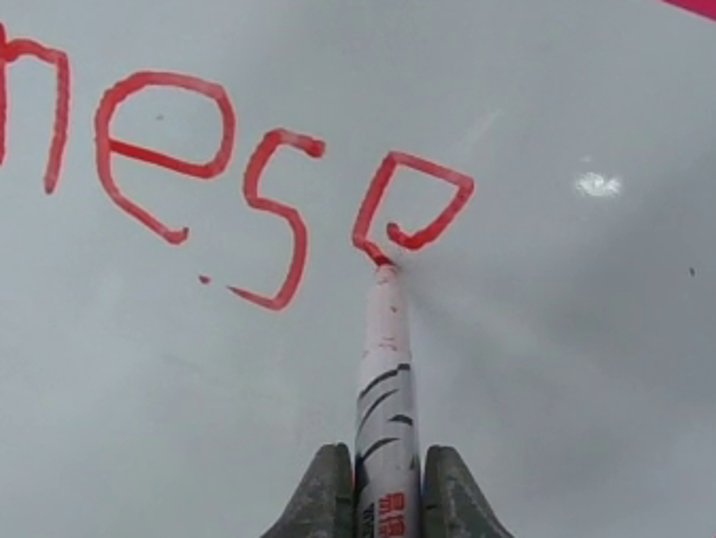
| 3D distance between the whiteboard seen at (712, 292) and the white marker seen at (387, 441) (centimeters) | 7.4 |
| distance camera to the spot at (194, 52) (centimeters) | 17.2 |
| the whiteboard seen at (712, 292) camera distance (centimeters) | 17.0 |
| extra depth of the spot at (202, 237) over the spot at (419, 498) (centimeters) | 8.0 |
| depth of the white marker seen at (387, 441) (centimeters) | 13.8 |
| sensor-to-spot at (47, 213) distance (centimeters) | 20.9 |
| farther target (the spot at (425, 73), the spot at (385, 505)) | spot at (425, 73) |
